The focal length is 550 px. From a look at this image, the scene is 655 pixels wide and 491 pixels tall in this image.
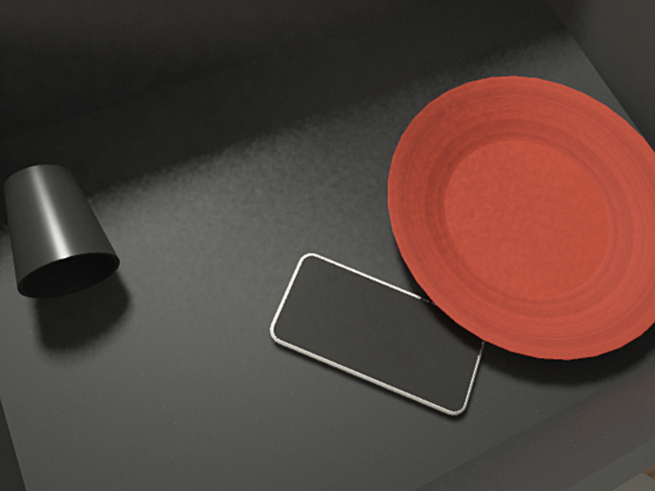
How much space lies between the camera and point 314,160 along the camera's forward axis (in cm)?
47.4

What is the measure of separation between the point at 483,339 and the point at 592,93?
0.923 feet

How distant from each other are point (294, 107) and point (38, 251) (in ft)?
0.79

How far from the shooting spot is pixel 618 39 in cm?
50.0

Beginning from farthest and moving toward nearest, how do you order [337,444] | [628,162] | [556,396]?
[628,162]
[556,396]
[337,444]

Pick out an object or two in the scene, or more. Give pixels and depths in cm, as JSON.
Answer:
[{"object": "phone", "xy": [378, 333], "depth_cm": 41.9}, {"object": "plate", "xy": [529, 216], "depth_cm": 47.1}, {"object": "cup", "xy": [54, 234], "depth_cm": 36.3}]

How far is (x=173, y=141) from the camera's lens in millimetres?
466

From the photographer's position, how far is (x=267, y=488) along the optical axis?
0.38m

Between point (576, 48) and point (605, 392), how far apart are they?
33.5 cm

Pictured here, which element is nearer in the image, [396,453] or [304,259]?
[396,453]

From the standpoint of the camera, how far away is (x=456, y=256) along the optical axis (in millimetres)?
450

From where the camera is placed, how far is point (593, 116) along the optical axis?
493 mm

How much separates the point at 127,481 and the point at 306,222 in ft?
0.76

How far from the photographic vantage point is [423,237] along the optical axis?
0.44m

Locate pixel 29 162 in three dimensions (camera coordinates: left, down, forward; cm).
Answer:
(24.3, -6.8, 44.7)

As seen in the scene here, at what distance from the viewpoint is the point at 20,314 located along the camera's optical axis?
1.334 ft

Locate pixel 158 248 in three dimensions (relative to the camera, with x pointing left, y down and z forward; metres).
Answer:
(0.134, 0.002, 0.434)
